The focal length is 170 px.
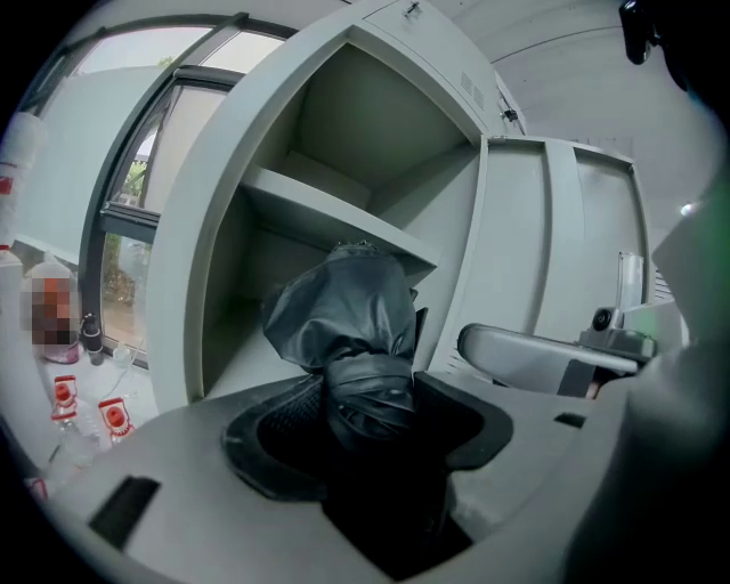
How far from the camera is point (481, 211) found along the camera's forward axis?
201mm

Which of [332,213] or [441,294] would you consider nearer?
[332,213]

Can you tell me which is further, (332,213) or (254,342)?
(254,342)

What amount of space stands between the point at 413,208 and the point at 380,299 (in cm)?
30.3

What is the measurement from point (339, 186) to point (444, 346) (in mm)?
525

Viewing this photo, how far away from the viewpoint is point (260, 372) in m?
0.173

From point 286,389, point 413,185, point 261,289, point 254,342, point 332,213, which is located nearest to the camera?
point 286,389

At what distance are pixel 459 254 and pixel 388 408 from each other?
0.211 m

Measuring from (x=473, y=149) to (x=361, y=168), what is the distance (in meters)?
0.310

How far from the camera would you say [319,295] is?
4.12 inches

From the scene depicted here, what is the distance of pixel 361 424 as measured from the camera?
0.086 metres

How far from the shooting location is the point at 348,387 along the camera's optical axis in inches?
3.73

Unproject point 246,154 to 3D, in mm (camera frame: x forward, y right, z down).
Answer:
(88, -84, -97)

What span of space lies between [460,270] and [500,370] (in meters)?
0.165

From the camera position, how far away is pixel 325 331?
99 millimetres

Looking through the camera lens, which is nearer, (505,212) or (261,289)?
(505,212)

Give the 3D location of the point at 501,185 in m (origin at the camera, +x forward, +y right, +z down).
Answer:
(0.183, 0.191, -0.149)

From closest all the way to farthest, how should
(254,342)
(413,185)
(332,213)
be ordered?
(332,213) < (254,342) < (413,185)

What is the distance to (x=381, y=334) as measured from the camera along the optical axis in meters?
0.102

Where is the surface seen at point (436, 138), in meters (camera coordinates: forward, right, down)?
(0.246, 0.131, -0.284)

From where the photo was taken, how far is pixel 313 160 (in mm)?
432

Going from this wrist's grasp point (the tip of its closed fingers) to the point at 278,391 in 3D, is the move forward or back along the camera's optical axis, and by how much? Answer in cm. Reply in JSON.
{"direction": "back", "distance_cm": 3.5}

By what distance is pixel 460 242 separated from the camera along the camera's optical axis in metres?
0.222

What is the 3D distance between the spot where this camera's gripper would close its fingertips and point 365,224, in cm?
14.6

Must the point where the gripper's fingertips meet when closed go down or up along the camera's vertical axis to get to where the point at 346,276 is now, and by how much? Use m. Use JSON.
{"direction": "up", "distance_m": 0.062}

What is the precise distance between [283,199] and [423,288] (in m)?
0.222

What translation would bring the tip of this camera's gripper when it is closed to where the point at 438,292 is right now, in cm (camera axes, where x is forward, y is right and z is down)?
(12.6, 9.6, -5.1)
